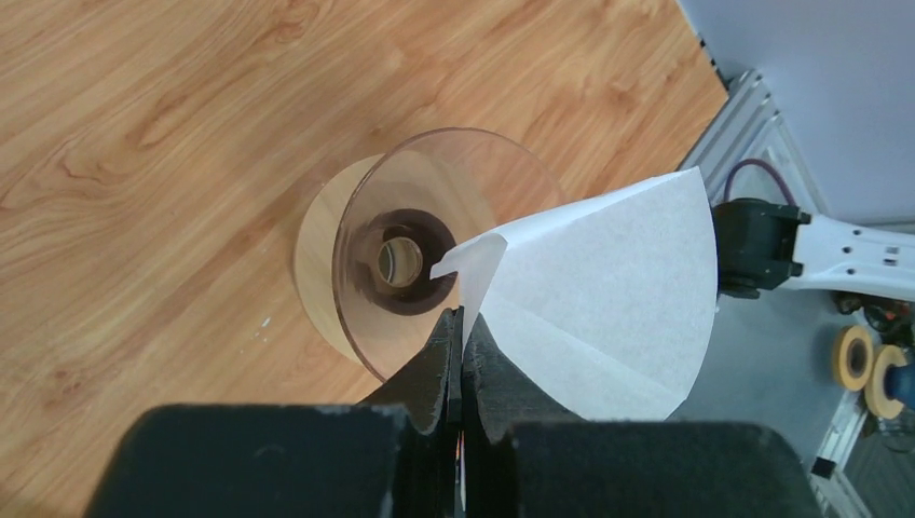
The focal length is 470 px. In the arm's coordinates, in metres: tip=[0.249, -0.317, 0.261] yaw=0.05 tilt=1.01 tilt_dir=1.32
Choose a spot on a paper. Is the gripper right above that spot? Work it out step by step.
Paper: at (589, 277)
Where the gripper would land: (374, 305)
Offset right in the image: about 0.034 m
Offset up in the image: about 0.013 m
Image right, in the arm's axes = (cos(yaw), sin(yaw)) = (cos(0.05), sin(0.05)) = (0.999, 0.050)
Image up, in the arm's axes = (-sin(yaw), cos(yaw)) = (-0.050, 0.999)
Move = offset right * image right + offset up * image up = 0.034 * (0.999, 0.050) + 0.013 * (-0.050, 0.999) = (0.033, 0.015) m
New position = tip + move = (0.249, -0.317) + (0.033, 0.015) = (0.282, -0.302) m
Distance to move = sqrt(0.033^2 + 0.015^2) = 0.036 m
Lined up (within 0.02 m)? 0.036 >= 0.02, so no
